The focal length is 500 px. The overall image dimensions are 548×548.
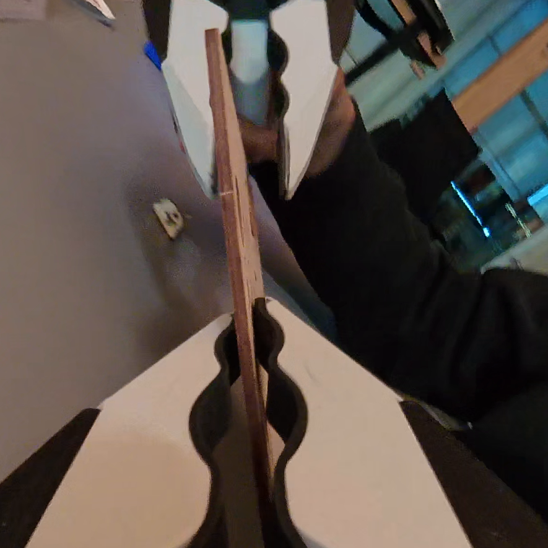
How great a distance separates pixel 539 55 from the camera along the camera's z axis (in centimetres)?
280.4

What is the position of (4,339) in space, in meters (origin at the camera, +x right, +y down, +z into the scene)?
(-0.116, 0.030, 0.208)

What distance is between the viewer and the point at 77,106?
0.403m

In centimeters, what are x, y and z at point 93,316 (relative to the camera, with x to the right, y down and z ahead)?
(-9.7, 2.5, 26.1)

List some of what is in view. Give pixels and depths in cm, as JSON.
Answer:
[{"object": "wooden sheet", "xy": [241, 257], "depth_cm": 12.4}]

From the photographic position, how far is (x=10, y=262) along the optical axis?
0.241m

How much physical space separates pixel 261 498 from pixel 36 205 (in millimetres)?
234

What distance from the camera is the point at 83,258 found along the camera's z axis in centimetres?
28.7

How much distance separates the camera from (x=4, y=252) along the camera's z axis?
9.57 inches

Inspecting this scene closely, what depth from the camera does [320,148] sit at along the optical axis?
33.8 cm

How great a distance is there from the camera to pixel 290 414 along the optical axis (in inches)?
3.86

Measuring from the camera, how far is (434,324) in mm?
467
